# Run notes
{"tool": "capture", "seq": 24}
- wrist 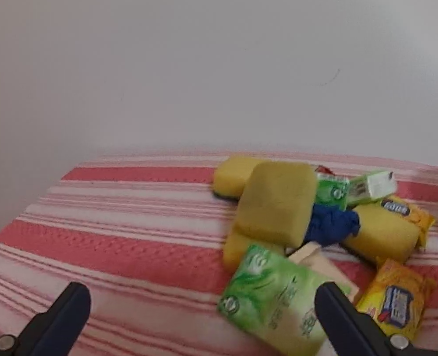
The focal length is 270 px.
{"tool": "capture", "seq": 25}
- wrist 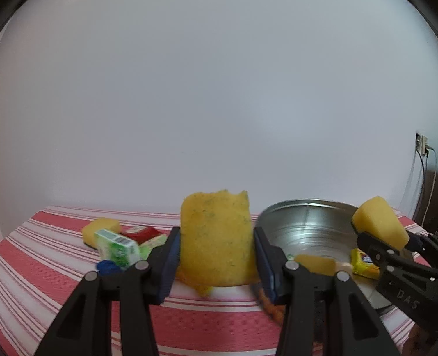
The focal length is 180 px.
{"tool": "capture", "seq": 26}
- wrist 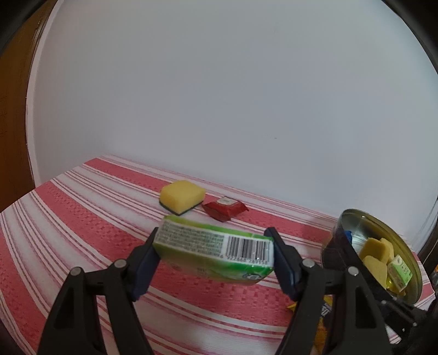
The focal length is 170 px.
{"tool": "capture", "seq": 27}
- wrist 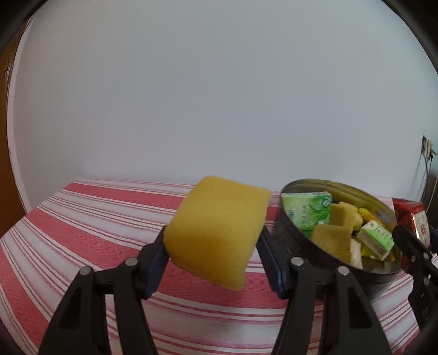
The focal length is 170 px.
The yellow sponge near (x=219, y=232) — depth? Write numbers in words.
nine centimetres
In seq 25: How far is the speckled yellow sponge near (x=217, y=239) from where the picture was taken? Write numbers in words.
eleven centimetres
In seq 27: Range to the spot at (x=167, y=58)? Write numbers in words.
thirty-four centimetres
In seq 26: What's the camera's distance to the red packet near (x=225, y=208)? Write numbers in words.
thirty centimetres
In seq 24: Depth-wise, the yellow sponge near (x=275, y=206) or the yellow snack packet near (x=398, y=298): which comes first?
the yellow snack packet
